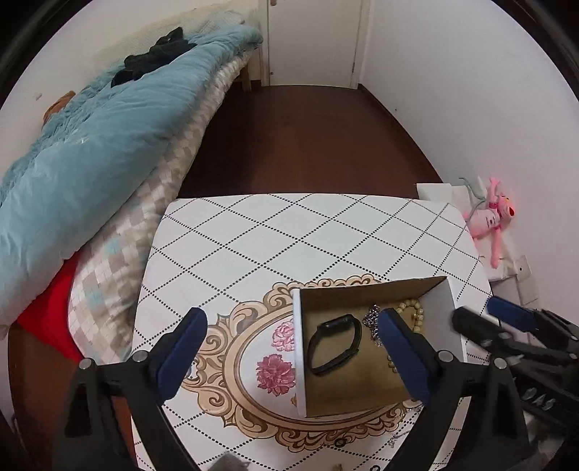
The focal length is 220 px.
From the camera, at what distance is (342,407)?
0.169m

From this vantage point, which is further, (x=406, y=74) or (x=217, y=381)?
(x=406, y=74)

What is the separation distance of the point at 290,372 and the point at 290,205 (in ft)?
0.773

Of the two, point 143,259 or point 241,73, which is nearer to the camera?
point 143,259

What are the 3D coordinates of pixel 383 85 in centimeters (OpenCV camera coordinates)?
(71.3, -125.1, 128.9)

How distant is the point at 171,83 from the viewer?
378 millimetres

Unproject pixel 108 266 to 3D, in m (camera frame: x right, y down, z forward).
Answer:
(-0.280, 0.031, 0.253)

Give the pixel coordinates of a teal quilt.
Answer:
[90,144]

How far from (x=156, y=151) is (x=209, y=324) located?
33.7 centimetres

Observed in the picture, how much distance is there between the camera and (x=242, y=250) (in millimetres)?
297

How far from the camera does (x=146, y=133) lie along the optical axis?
0.299 metres

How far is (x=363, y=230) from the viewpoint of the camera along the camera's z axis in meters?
0.318

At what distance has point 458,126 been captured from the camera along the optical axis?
70.6 centimetres

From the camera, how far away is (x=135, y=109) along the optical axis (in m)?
0.288

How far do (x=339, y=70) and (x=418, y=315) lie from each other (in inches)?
85.12

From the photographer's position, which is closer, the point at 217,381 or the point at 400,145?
the point at 217,381

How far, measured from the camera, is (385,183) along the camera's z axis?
1023mm

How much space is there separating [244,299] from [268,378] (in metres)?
0.100
